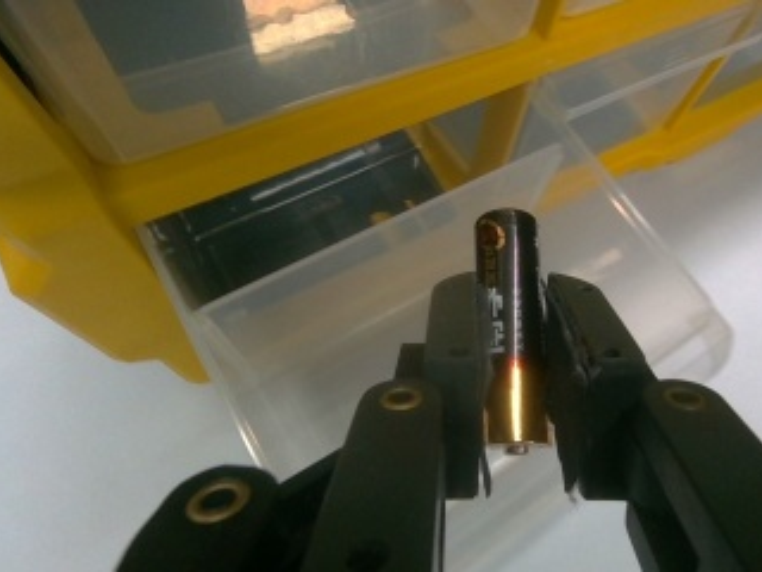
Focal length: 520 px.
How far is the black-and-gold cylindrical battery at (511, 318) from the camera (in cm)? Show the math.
Real size ~ 4.3 cm
Endpoints: (505, 210), (519, 450)
Apparent size = sqrt((519 - 505)**2 + (450 - 210)**2) = 240 px
Distance from the camera = focal length * real size / apparent size = 520 * 4.3 / 240 = 9.3 cm
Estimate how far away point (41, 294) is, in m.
0.109
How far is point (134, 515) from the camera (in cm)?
18.4
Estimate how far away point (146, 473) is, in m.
0.190
